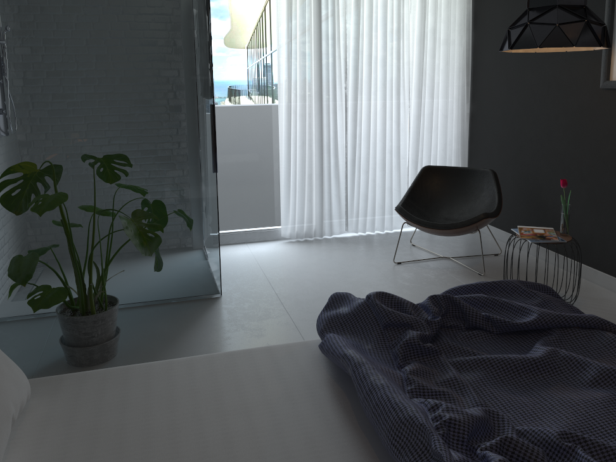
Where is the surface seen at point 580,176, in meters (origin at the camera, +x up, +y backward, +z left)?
(0.39, -3.93, -1.92)

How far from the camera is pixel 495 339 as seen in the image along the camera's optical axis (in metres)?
1.94

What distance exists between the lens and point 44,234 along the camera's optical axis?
339 centimetres

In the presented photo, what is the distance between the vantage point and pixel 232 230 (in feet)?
16.4

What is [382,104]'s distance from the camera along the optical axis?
16.2 ft

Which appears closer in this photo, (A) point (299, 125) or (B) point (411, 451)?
(B) point (411, 451)

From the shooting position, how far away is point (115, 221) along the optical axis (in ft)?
11.4

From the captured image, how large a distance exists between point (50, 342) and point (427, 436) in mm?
2551

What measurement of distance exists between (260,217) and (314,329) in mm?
1933

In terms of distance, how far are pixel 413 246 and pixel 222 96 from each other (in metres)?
2.07

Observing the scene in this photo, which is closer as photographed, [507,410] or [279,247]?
[507,410]

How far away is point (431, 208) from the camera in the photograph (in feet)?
15.0

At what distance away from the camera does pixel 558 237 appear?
3.45m

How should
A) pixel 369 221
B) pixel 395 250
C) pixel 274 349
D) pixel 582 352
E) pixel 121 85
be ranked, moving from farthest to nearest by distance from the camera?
pixel 369 221
pixel 395 250
pixel 121 85
pixel 274 349
pixel 582 352

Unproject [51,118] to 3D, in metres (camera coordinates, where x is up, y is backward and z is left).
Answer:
(0.66, -3.24, 1.50)

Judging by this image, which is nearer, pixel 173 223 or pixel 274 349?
pixel 274 349

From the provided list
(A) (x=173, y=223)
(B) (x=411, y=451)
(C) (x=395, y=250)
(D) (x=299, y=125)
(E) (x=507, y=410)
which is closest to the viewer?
(B) (x=411, y=451)

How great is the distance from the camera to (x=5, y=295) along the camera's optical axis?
3423 mm

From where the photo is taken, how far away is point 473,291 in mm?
2182

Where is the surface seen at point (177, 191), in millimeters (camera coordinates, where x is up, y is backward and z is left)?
(249, -3539, 828)

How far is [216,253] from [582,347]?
94.7 inches

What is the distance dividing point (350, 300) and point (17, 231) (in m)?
2.27

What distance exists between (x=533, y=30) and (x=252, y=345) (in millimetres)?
2328
